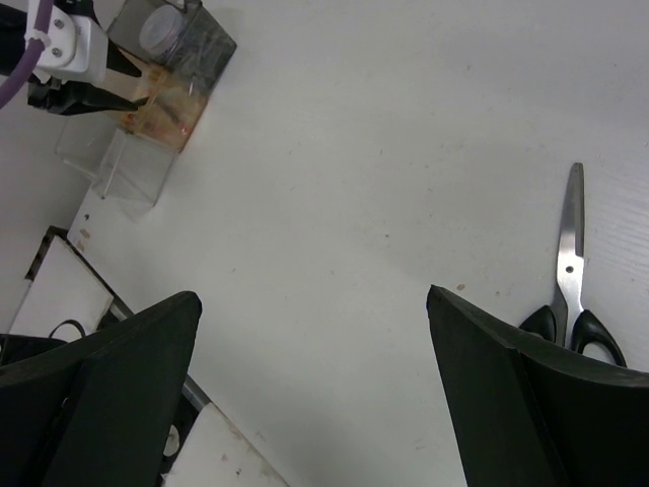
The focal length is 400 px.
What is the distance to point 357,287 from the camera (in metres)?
0.323

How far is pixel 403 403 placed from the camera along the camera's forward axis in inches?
11.24

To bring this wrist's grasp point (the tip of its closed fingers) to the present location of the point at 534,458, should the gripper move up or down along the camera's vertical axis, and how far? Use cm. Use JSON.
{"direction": "down", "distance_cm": 2.0}

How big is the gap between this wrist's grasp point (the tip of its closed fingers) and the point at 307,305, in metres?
0.198

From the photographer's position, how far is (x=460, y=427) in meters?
0.114

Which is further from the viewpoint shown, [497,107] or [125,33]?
[125,33]

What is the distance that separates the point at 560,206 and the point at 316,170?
20.0 cm

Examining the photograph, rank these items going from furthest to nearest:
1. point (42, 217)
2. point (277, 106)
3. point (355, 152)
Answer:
point (42, 217) > point (277, 106) > point (355, 152)

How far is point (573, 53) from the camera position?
0.274m

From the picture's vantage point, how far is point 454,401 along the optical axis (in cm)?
11.9

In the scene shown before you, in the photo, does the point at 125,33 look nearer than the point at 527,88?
No

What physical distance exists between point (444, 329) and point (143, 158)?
41.9 centimetres

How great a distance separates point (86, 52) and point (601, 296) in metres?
0.381

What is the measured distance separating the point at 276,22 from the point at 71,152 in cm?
32.8

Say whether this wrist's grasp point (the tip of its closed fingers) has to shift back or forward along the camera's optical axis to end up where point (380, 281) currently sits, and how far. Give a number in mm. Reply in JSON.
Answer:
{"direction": "forward", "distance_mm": 164}

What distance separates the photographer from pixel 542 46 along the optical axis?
286mm

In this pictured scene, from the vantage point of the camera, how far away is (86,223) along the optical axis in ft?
1.839

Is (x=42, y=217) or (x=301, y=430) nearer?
(x=301, y=430)

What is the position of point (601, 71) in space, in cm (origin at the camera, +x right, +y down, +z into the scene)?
(18.3, -11.6, 26.2)

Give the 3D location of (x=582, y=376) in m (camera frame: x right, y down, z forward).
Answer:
(0.043, 0.022, 0.066)

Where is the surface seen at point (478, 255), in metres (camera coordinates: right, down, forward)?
(0.106, 0.006, 0.279)

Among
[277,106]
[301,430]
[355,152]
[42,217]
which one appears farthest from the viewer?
[42,217]

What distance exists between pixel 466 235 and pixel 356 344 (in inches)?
4.62

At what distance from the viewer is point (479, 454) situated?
3.98 inches

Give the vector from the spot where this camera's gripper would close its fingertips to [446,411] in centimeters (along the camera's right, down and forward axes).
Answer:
(8.7, 9.2, 12.0)

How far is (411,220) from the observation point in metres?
0.311

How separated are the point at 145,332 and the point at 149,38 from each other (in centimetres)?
47.4
